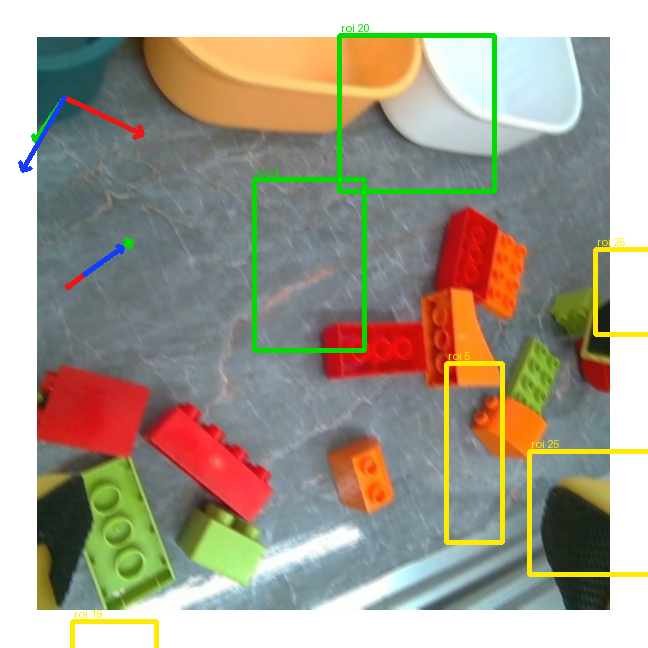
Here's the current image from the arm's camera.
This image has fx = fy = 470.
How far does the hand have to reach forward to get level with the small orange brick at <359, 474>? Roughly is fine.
In the pointing direction, the distance still to close between the jaws and the small orange brick at <359, 474> is 13cm.
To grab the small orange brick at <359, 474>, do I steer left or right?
To grasp the small orange brick at <359, 474>, the jaws have to slide right.
